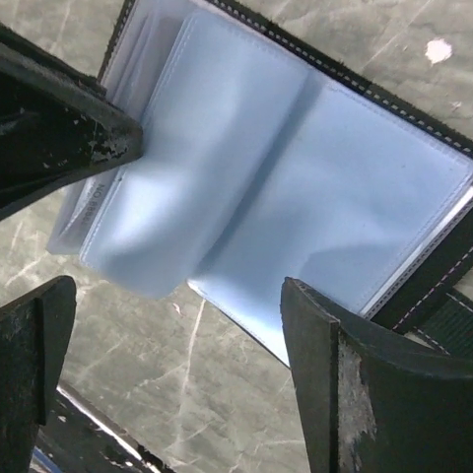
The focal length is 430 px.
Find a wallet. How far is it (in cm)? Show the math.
Pixel: (298, 179)
Endpoints: (227, 315), (346, 68)
Span in pixels = √((346 - 227)² + (315 - 68)²) = 274 px
Physical span ≈ 10.1 cm
Distance from the camera = focal length · physical span / span in pixels = 430 · 10.1 / 274 = 15.9 cm
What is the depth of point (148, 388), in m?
0.221
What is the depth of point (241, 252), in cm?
16.2
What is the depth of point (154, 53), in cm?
12.1
